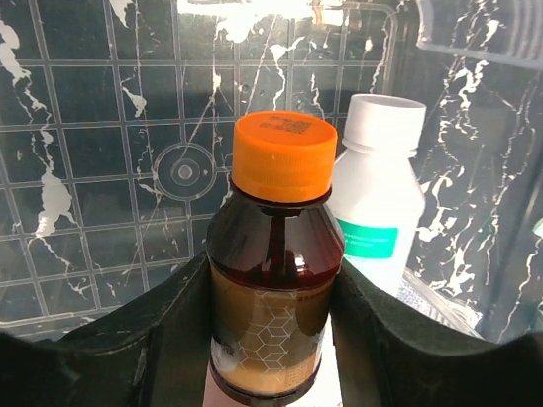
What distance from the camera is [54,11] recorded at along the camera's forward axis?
128 mm

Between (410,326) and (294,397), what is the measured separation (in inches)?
2.98

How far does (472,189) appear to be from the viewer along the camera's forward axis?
216 mm

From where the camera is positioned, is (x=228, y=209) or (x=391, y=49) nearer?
(x=228, y=209)

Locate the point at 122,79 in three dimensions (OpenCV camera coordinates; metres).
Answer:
(-0.054, -0.045, 0.142)

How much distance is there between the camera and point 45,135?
0.143m

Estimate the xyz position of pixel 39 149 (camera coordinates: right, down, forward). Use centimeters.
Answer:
(-8.6, -2.0, 14.4)

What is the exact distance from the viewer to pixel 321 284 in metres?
0.114

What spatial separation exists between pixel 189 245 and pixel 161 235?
0.046 ft

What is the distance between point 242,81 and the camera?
155 millimetres

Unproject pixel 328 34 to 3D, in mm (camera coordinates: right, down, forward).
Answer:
(23, -68, 156)

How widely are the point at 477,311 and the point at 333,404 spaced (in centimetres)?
12.3

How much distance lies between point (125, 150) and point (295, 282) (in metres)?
0.090

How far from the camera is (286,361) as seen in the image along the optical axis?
125 millimetres

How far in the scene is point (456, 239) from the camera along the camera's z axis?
0.754 feet

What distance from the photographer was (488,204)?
0.224m

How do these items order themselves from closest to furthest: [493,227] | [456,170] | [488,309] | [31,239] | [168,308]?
[168,308], [31,239], [456,170], [493,227], [488,309]

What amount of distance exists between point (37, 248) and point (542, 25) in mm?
250

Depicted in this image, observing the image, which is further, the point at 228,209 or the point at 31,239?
the point at 31,239

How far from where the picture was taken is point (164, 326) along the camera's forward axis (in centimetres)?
7.9

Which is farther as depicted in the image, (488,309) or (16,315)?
(488,309)

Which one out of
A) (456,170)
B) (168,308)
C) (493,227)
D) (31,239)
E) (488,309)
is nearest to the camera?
(168,308)

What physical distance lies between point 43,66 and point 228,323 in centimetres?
10.7
